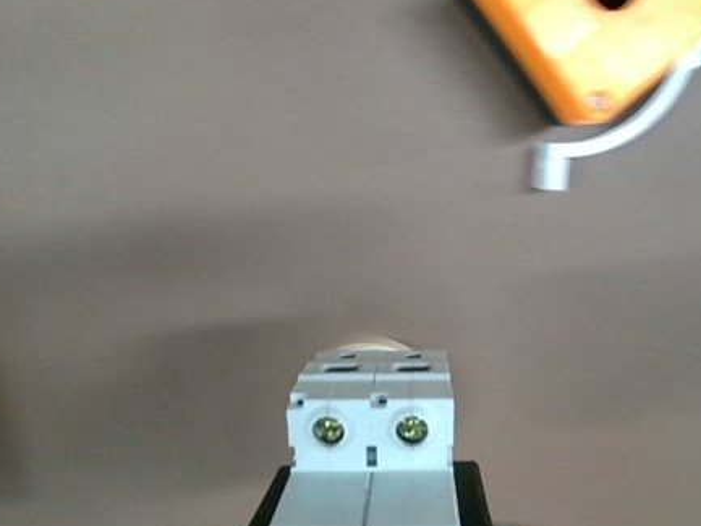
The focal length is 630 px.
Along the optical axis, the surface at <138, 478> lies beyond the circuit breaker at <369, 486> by 7.5 inches.
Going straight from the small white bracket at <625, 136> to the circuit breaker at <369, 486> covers 8.2 inches.
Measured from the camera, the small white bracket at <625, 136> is 10.6 inches away.
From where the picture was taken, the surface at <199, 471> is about 12.6 inches away.
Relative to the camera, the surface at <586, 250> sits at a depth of 11.6 inches.
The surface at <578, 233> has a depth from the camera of 11.5 inches.
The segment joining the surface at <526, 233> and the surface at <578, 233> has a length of 1.0 inches.
